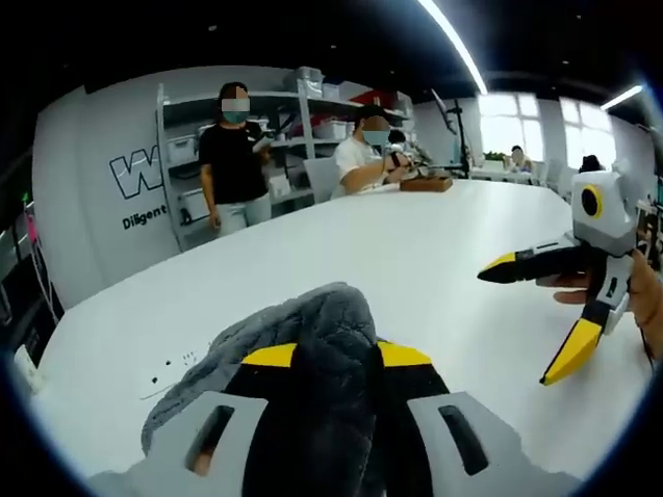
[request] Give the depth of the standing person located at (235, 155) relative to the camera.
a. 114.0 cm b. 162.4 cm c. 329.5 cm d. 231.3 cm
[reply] a
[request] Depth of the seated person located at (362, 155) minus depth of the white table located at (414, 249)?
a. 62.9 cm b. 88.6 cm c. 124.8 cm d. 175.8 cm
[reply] b
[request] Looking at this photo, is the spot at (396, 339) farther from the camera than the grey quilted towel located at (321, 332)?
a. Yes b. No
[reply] a
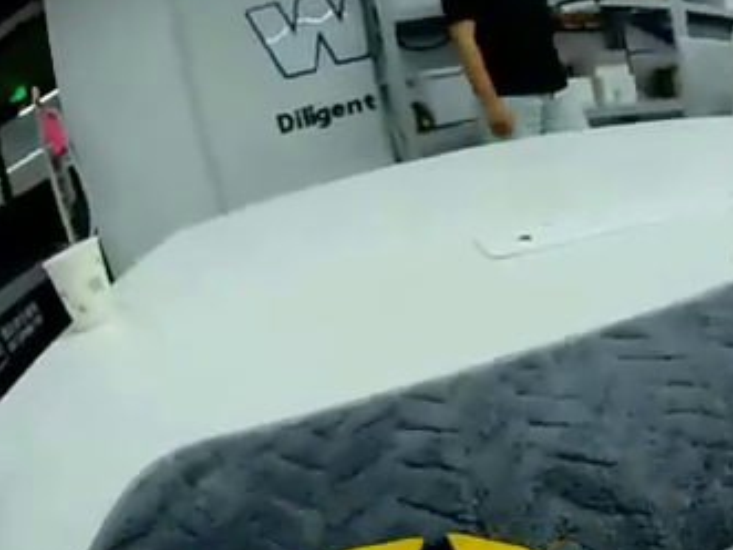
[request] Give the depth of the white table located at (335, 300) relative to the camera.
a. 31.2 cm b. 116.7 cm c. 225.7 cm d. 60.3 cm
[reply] a
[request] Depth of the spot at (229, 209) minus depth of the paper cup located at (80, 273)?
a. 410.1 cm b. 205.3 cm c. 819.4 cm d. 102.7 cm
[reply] b
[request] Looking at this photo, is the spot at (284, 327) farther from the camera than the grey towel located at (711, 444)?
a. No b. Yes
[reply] b
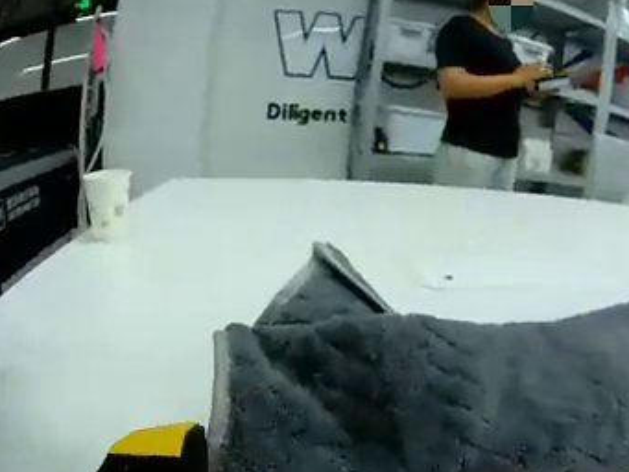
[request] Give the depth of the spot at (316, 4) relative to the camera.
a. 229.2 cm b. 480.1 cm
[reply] a
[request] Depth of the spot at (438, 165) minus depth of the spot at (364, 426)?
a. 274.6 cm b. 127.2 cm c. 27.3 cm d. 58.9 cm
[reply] b
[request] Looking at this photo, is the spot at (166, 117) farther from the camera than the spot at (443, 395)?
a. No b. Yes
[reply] b
